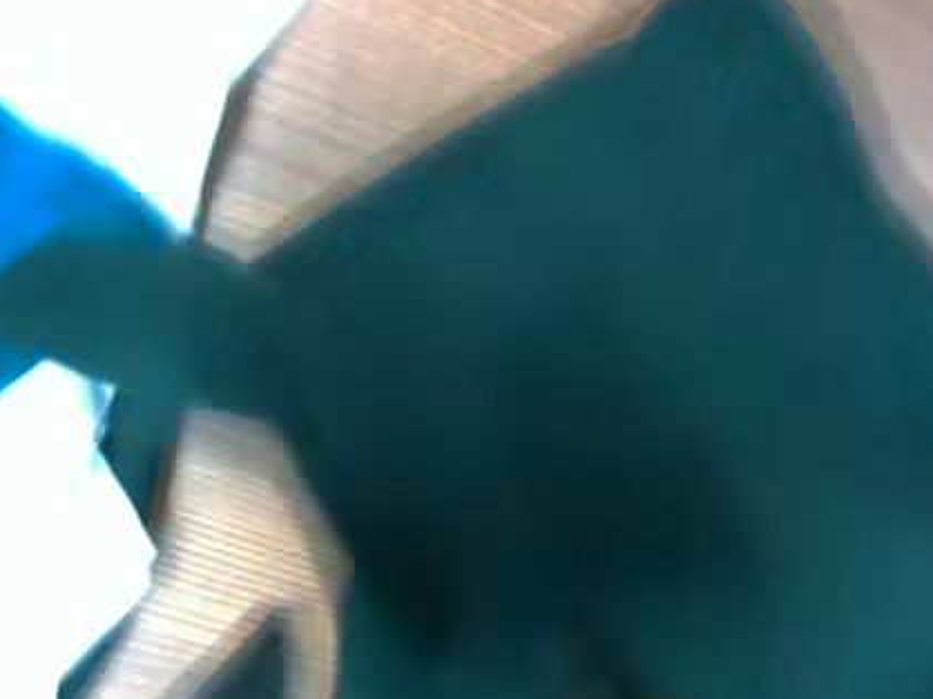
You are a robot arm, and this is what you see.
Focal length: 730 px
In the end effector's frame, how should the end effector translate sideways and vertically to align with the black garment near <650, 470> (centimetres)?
7.4 centimetres right, then 6.0 centimetres down
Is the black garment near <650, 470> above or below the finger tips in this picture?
above
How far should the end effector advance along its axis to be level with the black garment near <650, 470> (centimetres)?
13.3 centimetres
